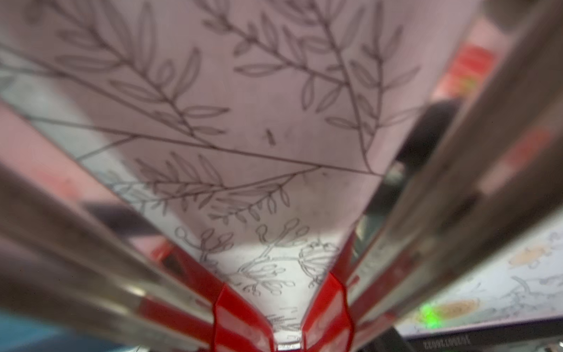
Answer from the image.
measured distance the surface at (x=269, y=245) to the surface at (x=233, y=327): 4 centimetres.
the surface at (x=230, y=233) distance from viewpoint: 7 centimetres.
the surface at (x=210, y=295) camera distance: 9 centimetres.
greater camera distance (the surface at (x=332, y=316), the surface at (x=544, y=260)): The surface at (x=544, y=260).
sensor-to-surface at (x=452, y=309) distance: 16 centimetres.
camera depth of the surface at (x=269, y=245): 8 centimetres.
